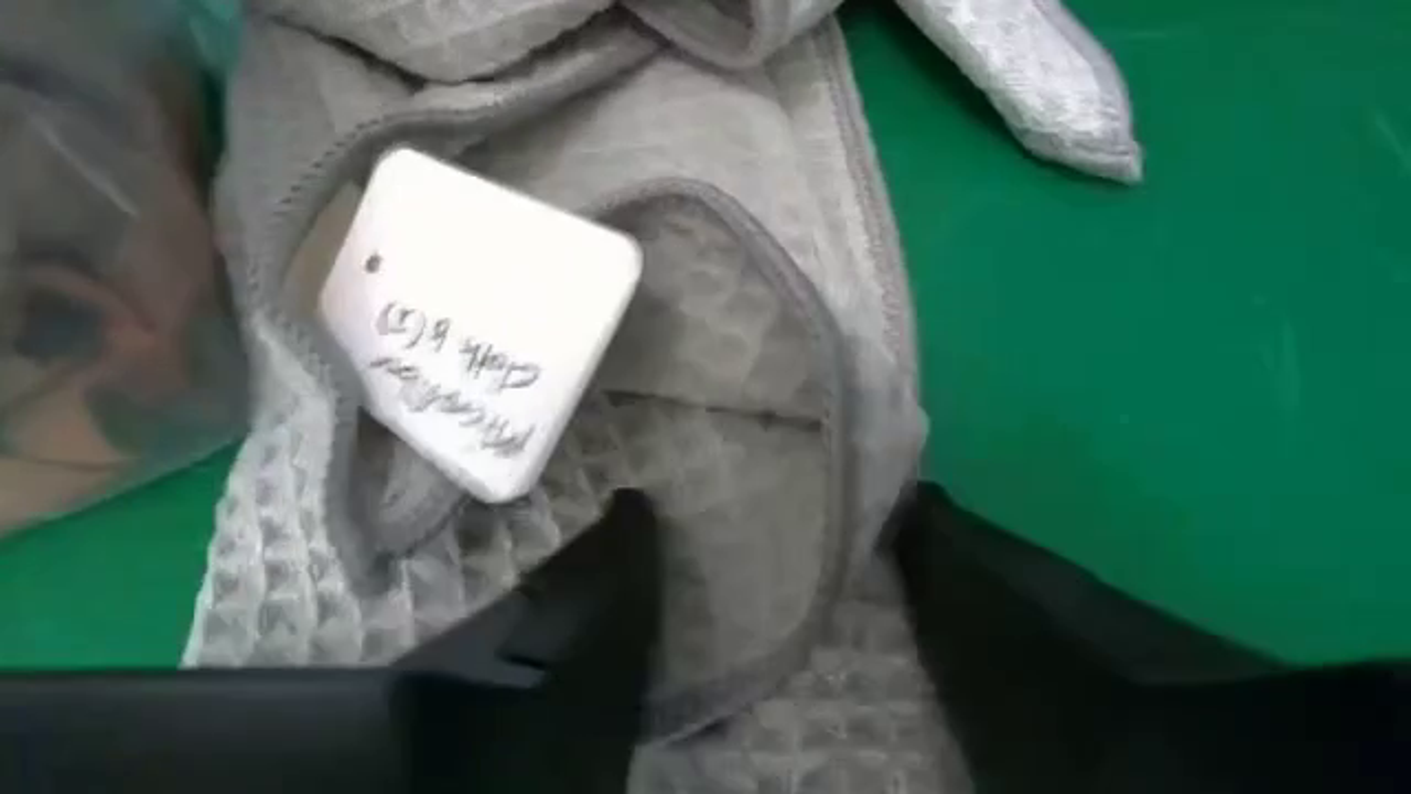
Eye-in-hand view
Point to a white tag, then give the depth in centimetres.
(x=475, y=320), 11 cm

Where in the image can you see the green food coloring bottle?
Green food coloring bottle not visible.

